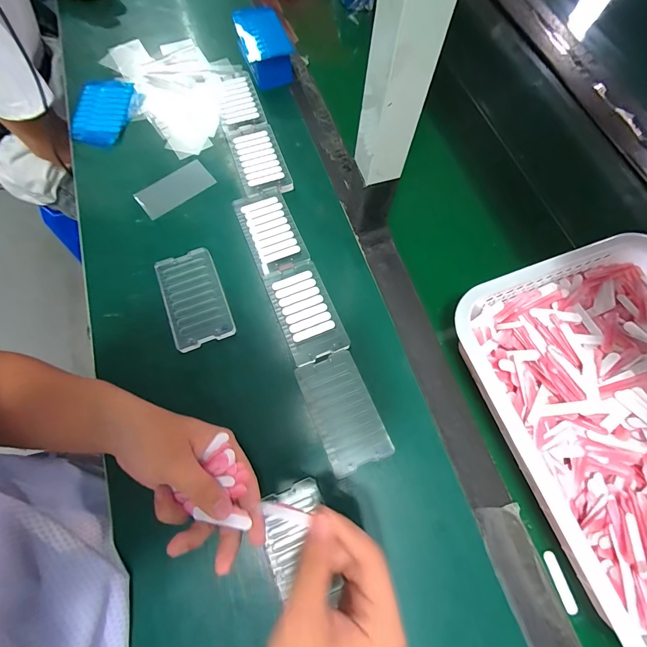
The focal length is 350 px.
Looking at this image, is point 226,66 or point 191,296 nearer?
point 191,296

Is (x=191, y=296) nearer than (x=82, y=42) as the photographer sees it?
Yes

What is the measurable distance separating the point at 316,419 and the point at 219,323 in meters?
0.157

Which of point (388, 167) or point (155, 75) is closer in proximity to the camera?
point (388, 167)

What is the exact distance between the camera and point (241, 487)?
0.920ft

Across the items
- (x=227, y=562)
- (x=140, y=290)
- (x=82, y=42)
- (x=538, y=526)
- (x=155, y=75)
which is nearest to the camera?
(x=227, y=562)

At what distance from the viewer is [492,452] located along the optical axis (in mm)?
369

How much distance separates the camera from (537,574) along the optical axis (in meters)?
0.330

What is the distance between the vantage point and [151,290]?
43.7cm

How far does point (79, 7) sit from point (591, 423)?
0.980 m

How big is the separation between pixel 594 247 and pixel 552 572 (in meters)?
0.334

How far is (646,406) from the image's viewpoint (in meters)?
0.323

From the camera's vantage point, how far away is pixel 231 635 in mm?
316

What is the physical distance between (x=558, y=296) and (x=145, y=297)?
48.8cm

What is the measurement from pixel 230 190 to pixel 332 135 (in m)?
0.177

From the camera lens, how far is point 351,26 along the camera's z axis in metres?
0.670

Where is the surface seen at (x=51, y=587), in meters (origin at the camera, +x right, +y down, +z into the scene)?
(-0.215, 0.209, 0.273)

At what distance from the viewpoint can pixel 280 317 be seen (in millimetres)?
409

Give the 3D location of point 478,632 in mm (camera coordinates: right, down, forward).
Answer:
(141, 281, 314)

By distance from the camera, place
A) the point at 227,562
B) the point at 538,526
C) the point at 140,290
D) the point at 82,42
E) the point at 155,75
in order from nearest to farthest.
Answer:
the point at 227,562, the point at 538,526, the point at 140,290, the point at 155,75, the point at 82,42

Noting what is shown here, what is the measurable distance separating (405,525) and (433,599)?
6.4 centimetres

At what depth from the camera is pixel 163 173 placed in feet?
1.635

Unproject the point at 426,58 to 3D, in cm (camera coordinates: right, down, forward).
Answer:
(7.8, -20.0, 26.1)
